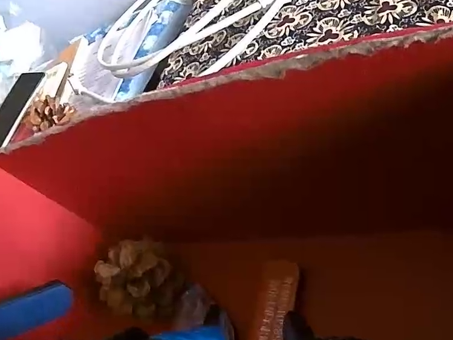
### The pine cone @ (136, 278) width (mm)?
Roughly 53 mm

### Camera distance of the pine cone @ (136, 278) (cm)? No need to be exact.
Roughly 25 cm

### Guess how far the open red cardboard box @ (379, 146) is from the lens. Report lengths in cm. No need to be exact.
Roughly 15 cm

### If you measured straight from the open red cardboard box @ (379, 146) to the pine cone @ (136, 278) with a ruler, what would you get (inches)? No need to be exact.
Roughly 6 in

